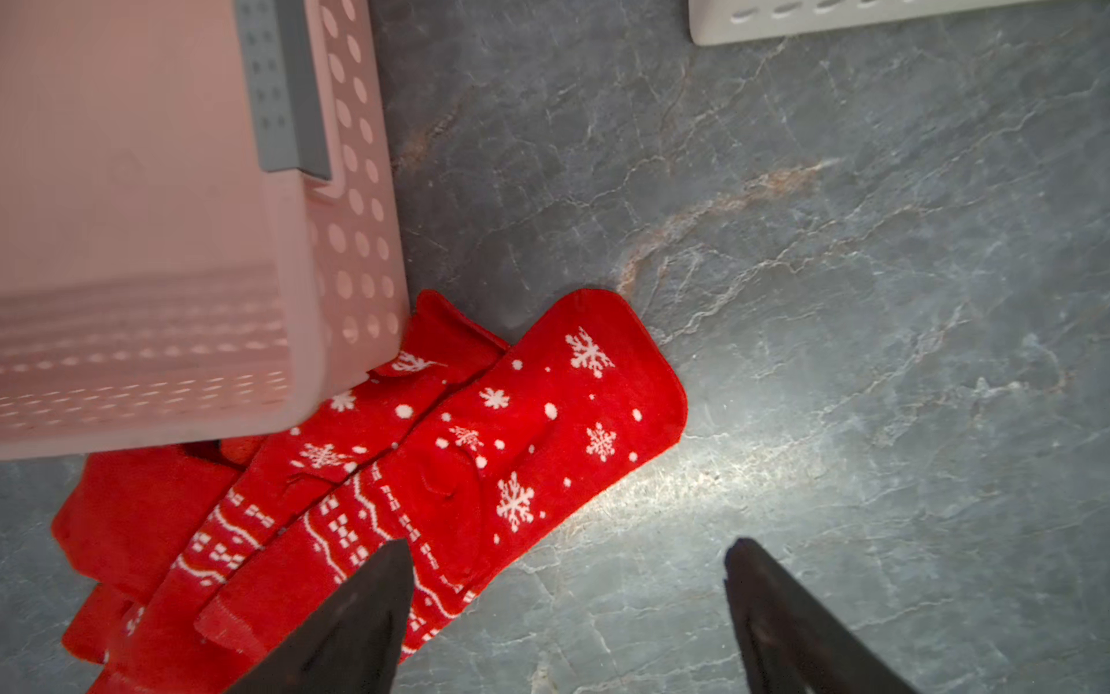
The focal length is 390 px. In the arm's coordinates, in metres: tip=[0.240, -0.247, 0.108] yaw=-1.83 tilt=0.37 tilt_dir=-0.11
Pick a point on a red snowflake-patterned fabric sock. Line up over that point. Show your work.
Red snowflake-patterned fabric sock: pixel (306, 458)
Going straight down, the gripper lands at: (570, 440)
Gap right in the image ≈ -0.121 m
Gap up in the image ≈ -0.007 m
Image right, in the arm's axes = (cos(yaw), sin(yaw)) = (cos(-1.83), sin(-1.83)) = (-0.256, -0.967)
Image up, in the arm's axes = (-sin(yaw), cos(yaw)) = (0.967, -0.256)
Move = gap right × image right + gap up × image up = -0.121 × (-0.256, -0.967) + (-0.007) × (0.967, -0.256) = (0.024, 0.119) m
New position = tip + move = (0.240, -0.247) + (0.024, 0.119) = (0.264, -0.128) m
Length of the move = √(0.024² + 0.119²) = 0.121 m
Lined up to begin with (within 0.02 m)? 0.121 ≥ 0.02, so no
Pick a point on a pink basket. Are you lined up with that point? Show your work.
Pink basket: pixel (206, 299)
Going straight down, the gripper lands at: (570, 440)
Gap right in the image ≈ -0.184 m
Gap up in the image ≈ 0.061 m
Image right, in the arm's axes = (cos(yaw), sin(yaw)) = (cos(-1.83), sin(-1.83)) = (-0.256, -0.967)
Image up, in the arm's axes = (-sin(yaw), cos(yaw)) = (0.967, -0.256)
Move = gap right × image right + gap up × image up = -0.184 × (-0.256, -0.967) + 0.061 × (0.967, -0.256) = (0.106, 0.162) m
New position = tip + move = (0.240, -0.247) + (0.106, 0.162) = (0.346, -0.085) m
Length of the move = √(0.106² + 0.162²) = 0.194 m
Lined up (within 0.02 m)? 0.194 ≥ 0.02, so no
